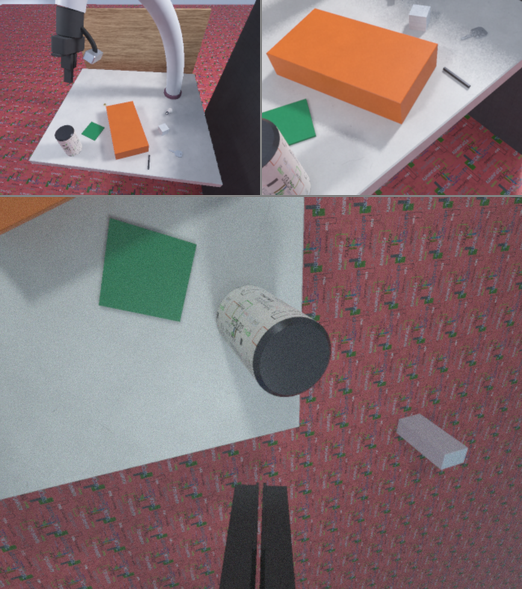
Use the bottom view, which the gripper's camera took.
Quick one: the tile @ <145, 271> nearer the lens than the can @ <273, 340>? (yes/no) no
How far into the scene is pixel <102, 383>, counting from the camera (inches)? 13.8 in
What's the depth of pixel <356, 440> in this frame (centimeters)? 154.7 cm
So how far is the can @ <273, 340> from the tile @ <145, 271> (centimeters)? 14.4 cm
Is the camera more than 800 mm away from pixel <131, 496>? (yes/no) yes
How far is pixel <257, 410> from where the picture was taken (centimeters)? 43.1 cm
